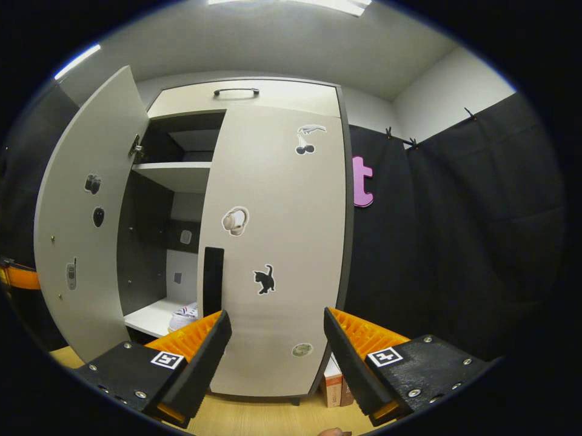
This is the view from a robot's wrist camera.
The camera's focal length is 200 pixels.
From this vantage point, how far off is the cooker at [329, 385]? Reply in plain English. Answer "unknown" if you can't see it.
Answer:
unknown
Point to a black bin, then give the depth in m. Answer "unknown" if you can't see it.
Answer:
unknown
